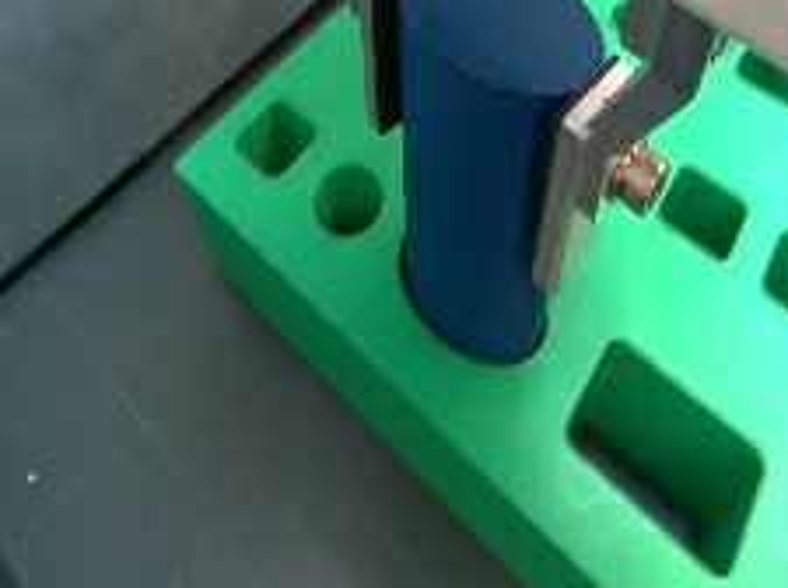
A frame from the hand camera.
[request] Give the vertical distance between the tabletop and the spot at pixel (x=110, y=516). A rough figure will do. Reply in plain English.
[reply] It's 0cm up.
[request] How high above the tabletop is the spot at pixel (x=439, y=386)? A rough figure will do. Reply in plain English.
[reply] Its height is 5cm.
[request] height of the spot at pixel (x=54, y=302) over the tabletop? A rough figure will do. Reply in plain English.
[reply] It's 0cm up.
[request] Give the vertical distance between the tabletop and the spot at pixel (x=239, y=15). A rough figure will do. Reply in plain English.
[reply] Its height is 2cm.
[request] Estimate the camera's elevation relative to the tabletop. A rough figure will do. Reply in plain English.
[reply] The camera is at 20cm.
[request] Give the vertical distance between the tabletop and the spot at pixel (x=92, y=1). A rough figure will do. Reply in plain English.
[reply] Its height is 5cm.
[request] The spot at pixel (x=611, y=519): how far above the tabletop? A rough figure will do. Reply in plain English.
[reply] It's 5cm up.
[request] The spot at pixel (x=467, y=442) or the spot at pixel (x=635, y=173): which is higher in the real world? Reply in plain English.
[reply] The spot at pixel (x=635, y=173) is higher.
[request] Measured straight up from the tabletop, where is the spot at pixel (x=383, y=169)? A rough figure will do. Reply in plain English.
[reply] Its height is 5cm.
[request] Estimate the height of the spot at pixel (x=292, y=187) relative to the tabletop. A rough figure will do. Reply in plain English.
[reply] It's 5cm up.
